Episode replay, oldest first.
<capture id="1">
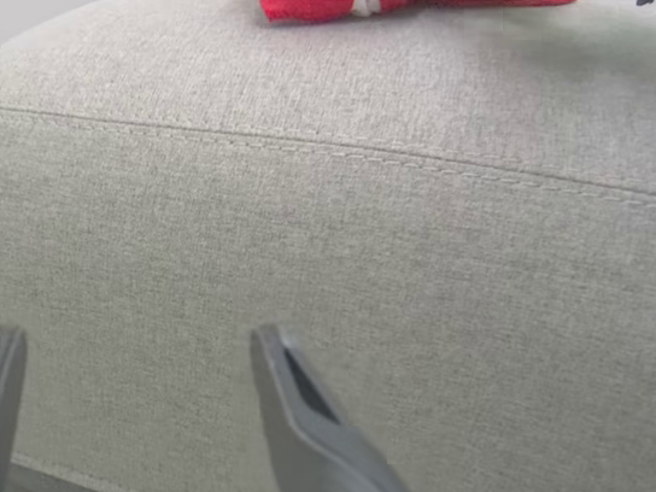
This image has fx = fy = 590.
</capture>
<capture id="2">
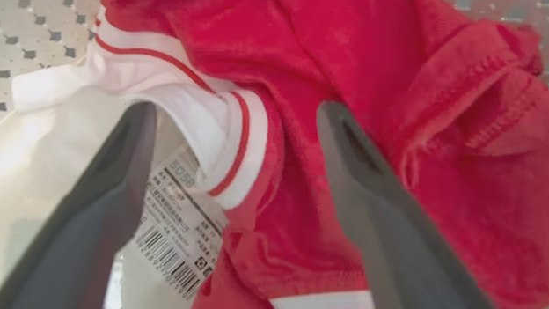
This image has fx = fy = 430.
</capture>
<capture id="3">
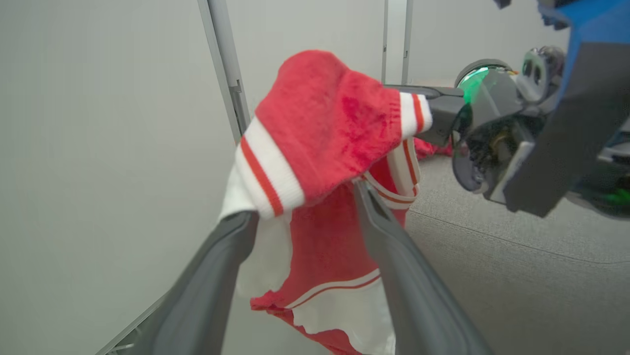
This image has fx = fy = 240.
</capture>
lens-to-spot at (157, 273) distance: 56.4 centimetres
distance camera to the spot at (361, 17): 112.1 centimetres
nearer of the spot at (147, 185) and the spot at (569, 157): The spot at (569, 157)
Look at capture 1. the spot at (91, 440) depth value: 30.2 centimetres
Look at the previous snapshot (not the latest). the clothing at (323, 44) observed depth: 15.7 centimetres
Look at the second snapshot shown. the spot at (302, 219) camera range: 16.0 centimetres
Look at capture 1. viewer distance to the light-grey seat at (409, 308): 24.7 centimetres
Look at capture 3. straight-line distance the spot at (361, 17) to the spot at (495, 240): 114.7 centimetres
